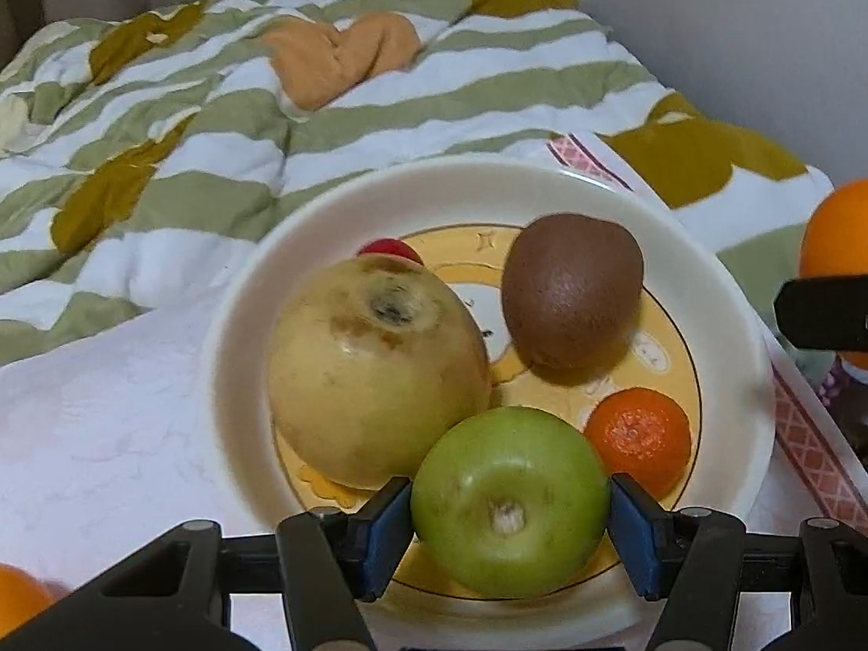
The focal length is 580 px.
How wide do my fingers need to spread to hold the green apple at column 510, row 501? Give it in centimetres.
4.6
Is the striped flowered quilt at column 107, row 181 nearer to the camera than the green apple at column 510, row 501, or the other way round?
green apple
